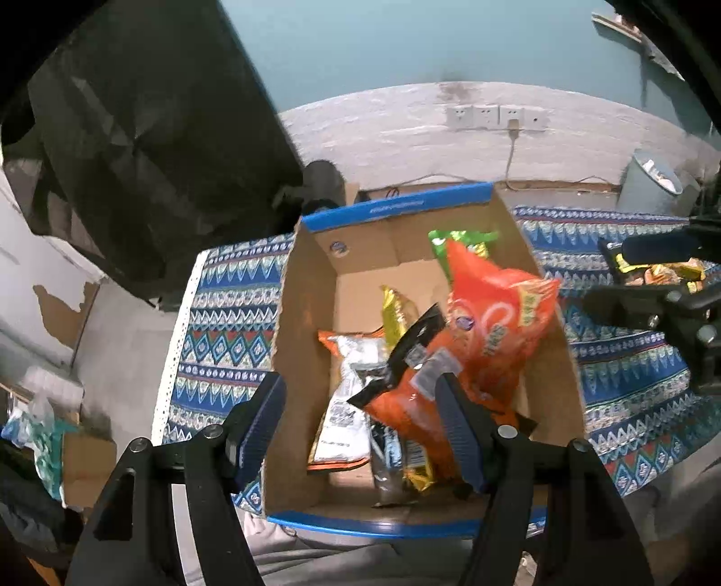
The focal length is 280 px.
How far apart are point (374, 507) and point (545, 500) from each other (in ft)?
0.495

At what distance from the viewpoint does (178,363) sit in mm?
380

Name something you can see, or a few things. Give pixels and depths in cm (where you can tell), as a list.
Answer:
- green bag (460, 244)
- white-and-orange pack (344, 430): 22.4 cm
- cardboard box (307, 289): 29.7 cm
- yellow packet (397, 311): 28.7 cm

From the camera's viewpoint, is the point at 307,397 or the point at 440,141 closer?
the point at 307,397

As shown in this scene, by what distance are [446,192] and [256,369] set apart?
0.329m

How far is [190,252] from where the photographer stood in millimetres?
527

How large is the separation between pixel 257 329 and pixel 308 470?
23.1 cm

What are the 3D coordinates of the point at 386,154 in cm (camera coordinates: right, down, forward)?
(9.4, -49.7, 82.3)

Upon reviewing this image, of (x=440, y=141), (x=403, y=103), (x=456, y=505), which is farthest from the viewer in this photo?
(x=440, y=141)

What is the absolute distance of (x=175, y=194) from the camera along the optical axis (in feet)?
1.317

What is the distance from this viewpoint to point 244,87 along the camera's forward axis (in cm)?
50.9

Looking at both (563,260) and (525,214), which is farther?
(525,214)

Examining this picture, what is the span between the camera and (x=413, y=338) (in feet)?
0.657

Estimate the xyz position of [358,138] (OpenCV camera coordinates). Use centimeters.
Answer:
(0.0, -53.0, 77.5)

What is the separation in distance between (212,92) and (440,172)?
75.9 cm

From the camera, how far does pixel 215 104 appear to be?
0.432 metres

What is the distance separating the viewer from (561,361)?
0.536 feet

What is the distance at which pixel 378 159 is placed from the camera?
0.844m
